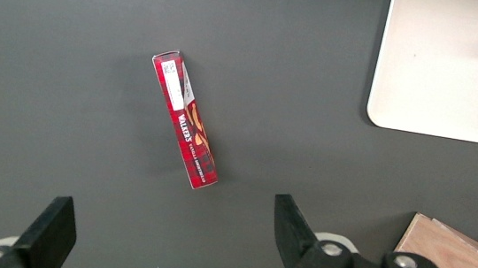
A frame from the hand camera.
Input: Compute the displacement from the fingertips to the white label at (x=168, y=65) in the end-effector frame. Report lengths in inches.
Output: Looks like 1.1 inches left, 1.1 inches up and 13.9 inches forward.
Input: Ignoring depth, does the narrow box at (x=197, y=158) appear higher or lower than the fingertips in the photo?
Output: In the photo, the narrow box at (x=197, y=158) appears higher than the fingertips.
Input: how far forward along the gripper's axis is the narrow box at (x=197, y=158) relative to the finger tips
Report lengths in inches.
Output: Approximately 13.8 inches.
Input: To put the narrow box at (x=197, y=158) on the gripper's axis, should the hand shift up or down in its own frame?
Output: In the gripper frame, pointing straight at the narrow box at (x=197, y=158) requires the gripper to move down.
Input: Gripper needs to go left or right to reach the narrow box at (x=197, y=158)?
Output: I'd say right.
